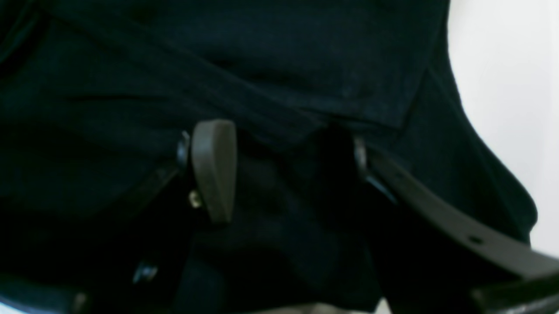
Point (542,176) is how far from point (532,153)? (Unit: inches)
Around 0.5 in, point to point.
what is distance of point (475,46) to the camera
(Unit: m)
Its depth is about 0.125 m.
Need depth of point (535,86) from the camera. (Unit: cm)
Close to 12.6 cm.
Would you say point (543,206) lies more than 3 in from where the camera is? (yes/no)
yes
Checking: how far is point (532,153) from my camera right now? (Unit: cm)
Estimated at 12.4 cm.
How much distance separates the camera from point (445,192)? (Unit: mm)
Close to 117 mm.
